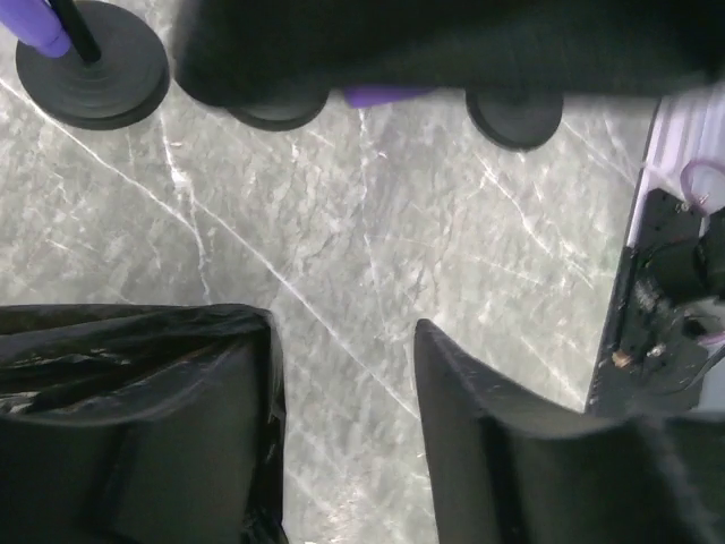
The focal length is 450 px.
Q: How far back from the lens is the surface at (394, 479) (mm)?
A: Depth: 373 mm.
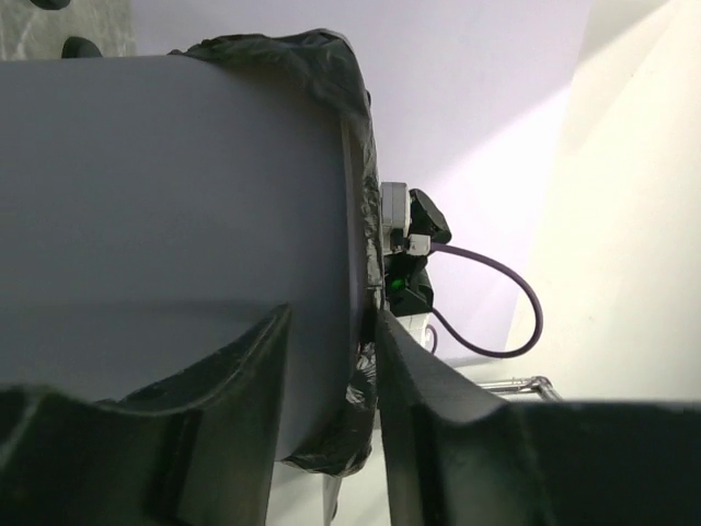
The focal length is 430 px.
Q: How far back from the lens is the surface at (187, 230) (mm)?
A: Depth: 166 mm.
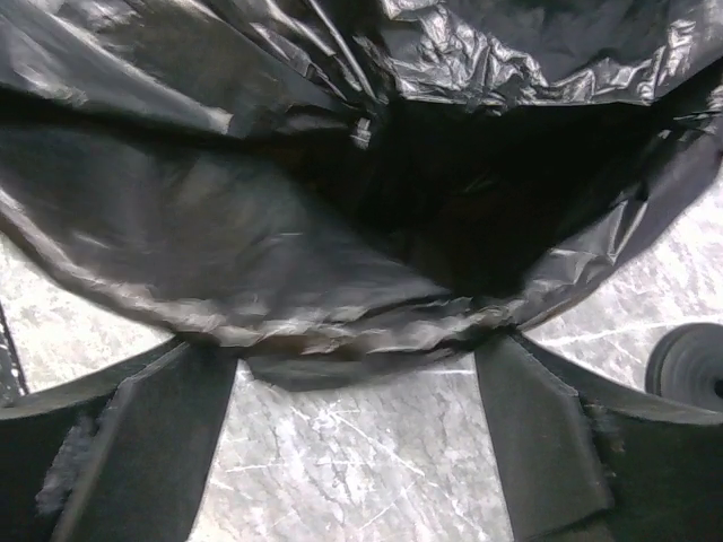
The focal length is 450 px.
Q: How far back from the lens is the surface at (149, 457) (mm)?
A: Depth: 92 mm.
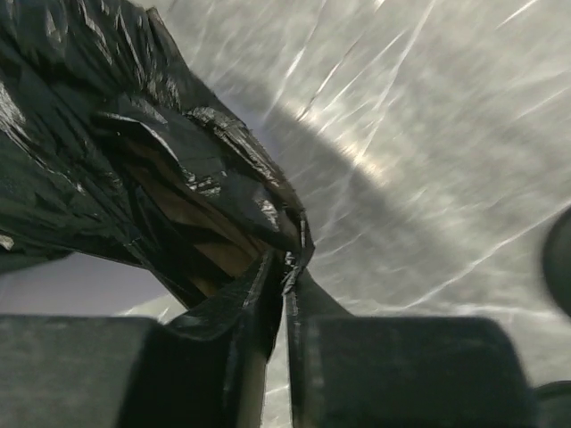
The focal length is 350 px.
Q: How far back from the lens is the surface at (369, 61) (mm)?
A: Depth: 332 mm.
